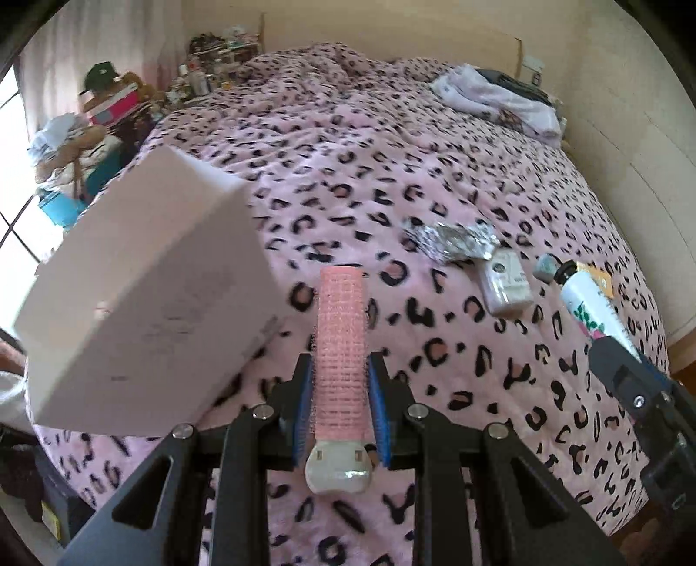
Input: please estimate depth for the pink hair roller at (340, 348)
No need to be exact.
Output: approx. 12 centimeters
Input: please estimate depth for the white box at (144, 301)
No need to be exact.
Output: approx. 11 centimeters
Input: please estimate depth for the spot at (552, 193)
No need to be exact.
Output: approx. 46 centimeters
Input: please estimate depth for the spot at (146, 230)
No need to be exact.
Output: approx. 11 centimeters
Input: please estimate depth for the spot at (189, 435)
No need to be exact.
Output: approx. 6 centimeters
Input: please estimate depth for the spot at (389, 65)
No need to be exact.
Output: approx. 81 centimeters
